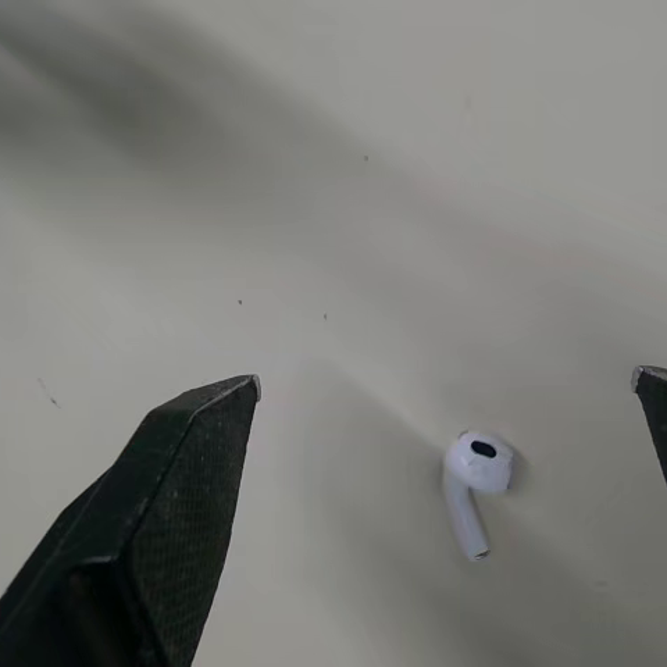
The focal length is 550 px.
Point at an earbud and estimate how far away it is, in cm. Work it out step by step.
Position in the image: (477, 459)
Opposite edges: (462, 550), (484, 434)
Span in the image = sqrt((484 - 462)^2 + (550 - 434)^2) = 118 px
True span: about 2.9 cm
Distance = focal length * true span / span in the image = 550 * 2.9 / 118 = 13.5 cm
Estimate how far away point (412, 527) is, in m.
0.13
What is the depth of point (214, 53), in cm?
20.3
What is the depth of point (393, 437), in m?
0.14
